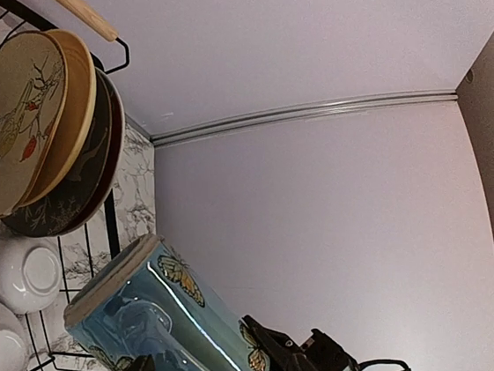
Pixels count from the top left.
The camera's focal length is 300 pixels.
> Nudging the mug so it sits nearer the image's vertical centre line means moving it which way, left or right?
right
> With sorted(objs, key=lambda o: -o.x), would the mug appear before or after a detection at the image's centre column?
after
